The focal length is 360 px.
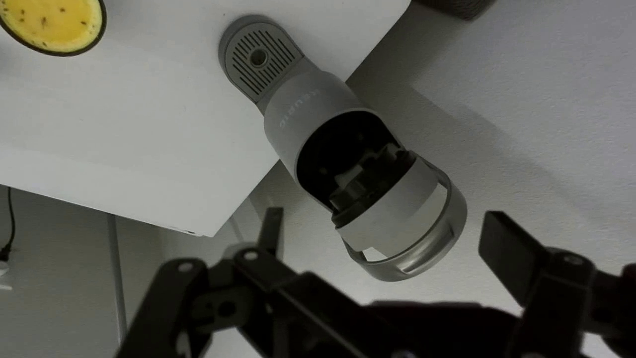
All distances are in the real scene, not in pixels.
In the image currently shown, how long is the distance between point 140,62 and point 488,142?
2.025 feet

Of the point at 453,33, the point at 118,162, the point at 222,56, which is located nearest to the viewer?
the point at 222,56

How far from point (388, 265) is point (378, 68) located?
742 mm

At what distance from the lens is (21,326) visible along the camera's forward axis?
778mm

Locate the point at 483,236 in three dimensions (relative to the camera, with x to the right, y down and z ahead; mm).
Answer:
(73, 25, 161)

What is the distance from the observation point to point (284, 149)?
1.097ft

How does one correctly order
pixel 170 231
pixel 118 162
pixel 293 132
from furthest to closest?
pixel 170 231
pixel 118 162
pixel 293 132

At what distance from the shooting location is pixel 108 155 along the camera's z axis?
55.8 cm

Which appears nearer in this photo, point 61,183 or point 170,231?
point 61,183

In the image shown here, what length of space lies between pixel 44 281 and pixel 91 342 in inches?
7.28

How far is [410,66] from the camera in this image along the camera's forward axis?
0.89 meters

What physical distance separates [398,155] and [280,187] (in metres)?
0.69

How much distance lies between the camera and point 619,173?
0.57 metres

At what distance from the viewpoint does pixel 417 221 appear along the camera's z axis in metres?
0.32

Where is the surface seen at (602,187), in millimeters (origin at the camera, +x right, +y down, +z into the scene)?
(451, 11, 580)

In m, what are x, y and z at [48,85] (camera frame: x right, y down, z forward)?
(-0.343, -0.121, 0.464)

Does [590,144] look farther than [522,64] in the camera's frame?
No

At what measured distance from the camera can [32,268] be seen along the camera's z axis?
2.838ft

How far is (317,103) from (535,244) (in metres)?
0.23

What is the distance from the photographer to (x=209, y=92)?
22.20 inches

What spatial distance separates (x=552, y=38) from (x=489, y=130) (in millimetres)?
207

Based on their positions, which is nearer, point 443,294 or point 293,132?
point 293,132

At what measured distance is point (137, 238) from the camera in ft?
3.80
